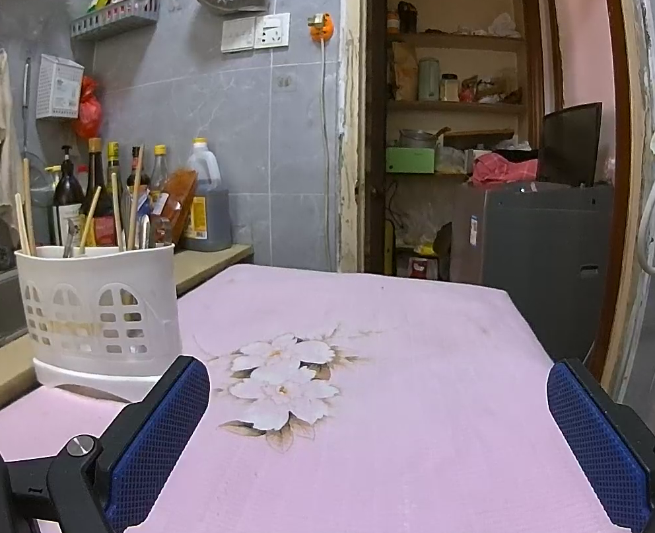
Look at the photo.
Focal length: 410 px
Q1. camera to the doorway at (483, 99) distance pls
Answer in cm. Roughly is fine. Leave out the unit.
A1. 188

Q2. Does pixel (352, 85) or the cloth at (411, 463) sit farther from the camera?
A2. pixel (352, 85)

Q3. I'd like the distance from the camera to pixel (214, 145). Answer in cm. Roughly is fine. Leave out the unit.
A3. 91

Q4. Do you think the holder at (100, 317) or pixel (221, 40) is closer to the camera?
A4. holder at (100, 317)

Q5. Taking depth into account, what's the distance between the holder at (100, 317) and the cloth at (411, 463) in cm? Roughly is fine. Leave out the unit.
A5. 26

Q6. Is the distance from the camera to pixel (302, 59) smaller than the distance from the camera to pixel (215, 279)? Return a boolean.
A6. false

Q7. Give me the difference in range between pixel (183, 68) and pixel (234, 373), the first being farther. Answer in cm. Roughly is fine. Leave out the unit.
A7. 51

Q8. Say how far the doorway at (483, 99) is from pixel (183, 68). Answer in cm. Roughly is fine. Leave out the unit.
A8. 159

